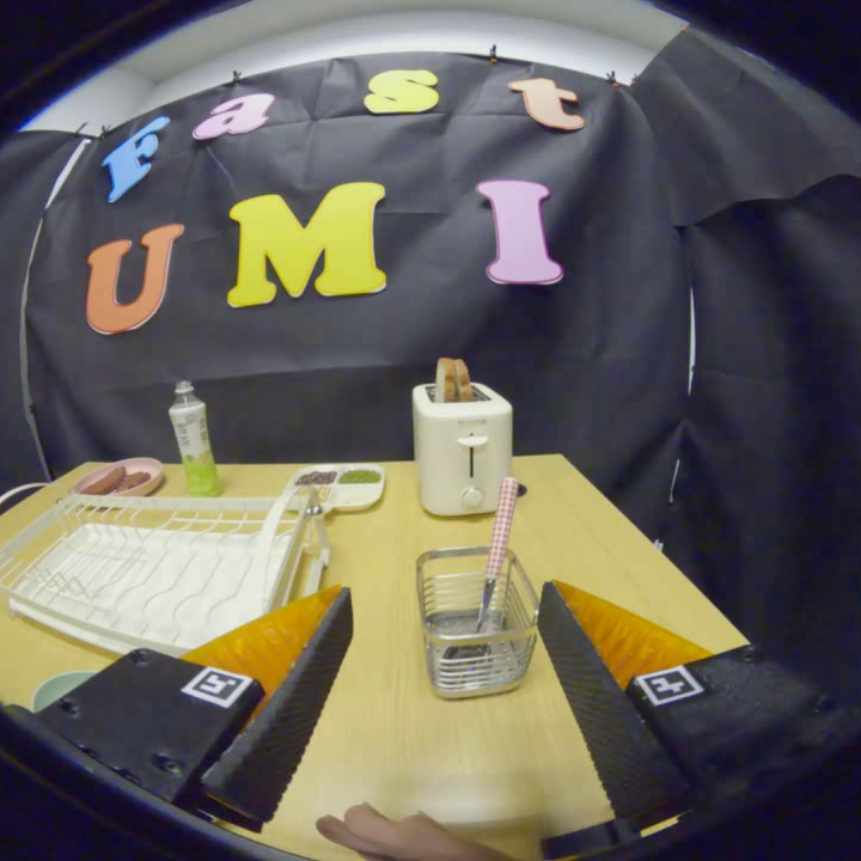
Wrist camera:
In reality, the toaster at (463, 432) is 119 millimetres wide.
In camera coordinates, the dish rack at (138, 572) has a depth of 289 millimetres.
